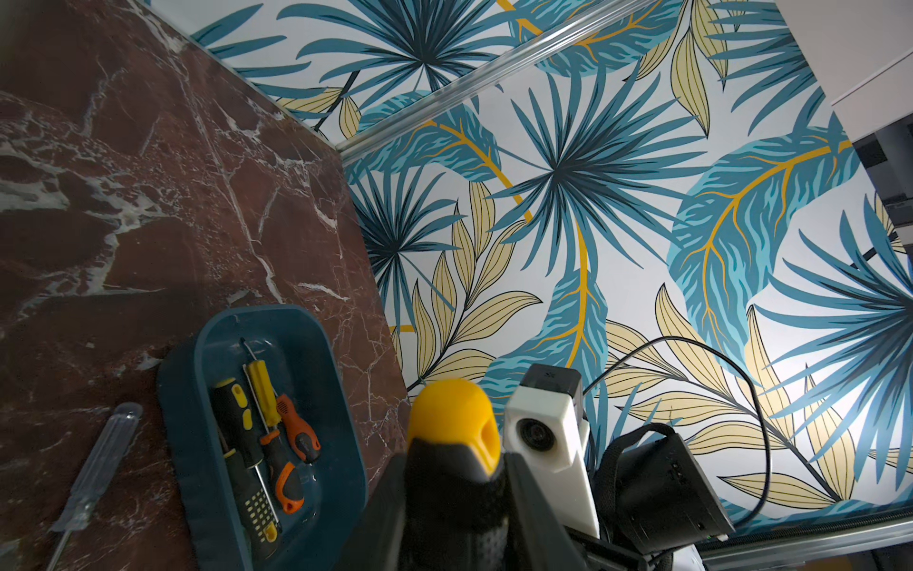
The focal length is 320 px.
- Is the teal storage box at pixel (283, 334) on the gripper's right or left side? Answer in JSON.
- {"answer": "left"}
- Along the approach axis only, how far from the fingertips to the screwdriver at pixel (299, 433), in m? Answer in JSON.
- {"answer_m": 0.193}
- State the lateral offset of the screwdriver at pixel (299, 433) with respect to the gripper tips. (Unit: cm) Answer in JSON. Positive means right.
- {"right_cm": -17.9}
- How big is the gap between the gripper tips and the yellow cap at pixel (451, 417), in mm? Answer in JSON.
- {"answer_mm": 31}
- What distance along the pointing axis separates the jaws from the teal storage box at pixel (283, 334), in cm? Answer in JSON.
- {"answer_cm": 25.9}
